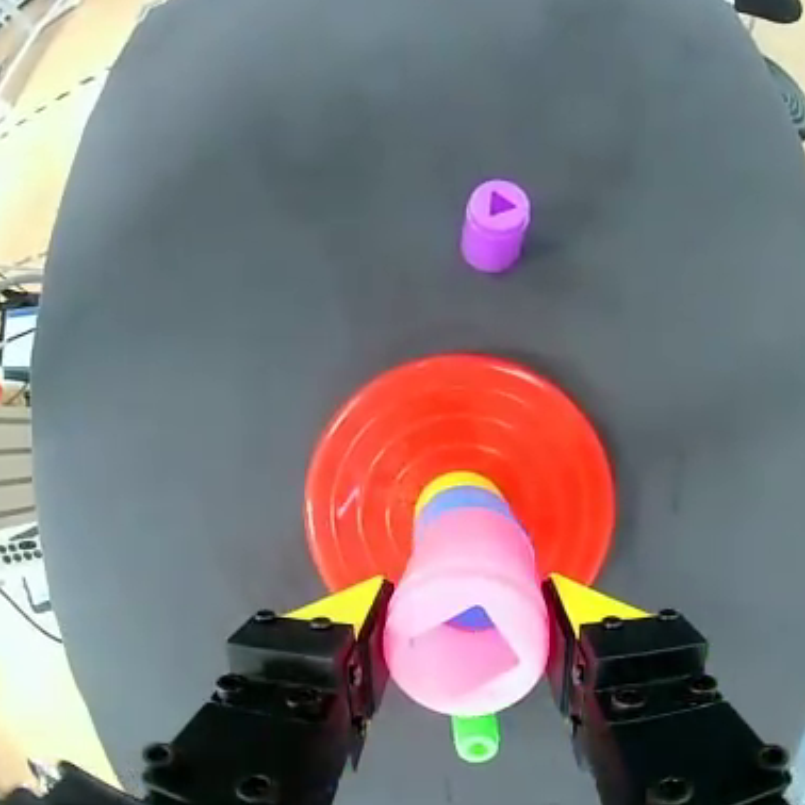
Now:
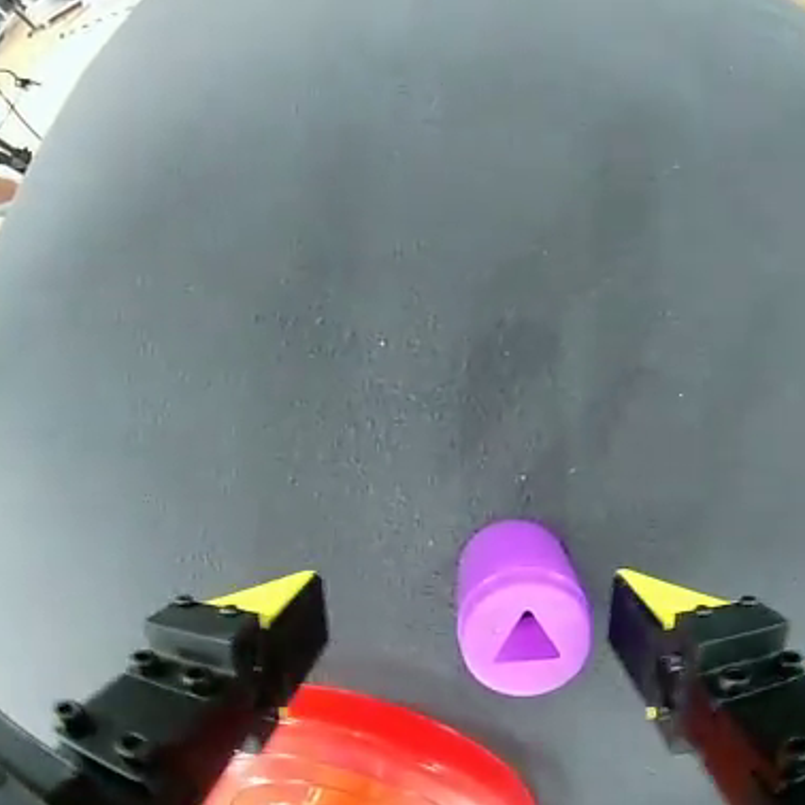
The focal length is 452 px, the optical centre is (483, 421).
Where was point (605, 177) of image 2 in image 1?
[468, 82]
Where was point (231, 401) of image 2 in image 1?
[311, 226]
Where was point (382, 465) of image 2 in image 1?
[407, 219]
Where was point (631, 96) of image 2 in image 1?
[468, 44]
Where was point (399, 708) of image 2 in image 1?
[461, 354]
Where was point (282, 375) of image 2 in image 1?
[339, 203]
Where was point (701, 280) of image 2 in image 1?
[529, 106]
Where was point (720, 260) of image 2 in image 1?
[536, 97]
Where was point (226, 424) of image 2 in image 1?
[311, 238]
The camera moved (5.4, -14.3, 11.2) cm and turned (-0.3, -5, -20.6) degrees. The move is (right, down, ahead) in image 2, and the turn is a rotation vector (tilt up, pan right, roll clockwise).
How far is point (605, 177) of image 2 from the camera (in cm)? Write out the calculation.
Same point in image 1: (468, 82)
Lens distortion: too large to triangulate
Depth by eye: about 14.1 cm
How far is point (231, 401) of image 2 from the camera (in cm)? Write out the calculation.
Same point in image 1: (311, 226)
Lens distortion: too large to triangulate
Depth by eye: about 14.4 cm
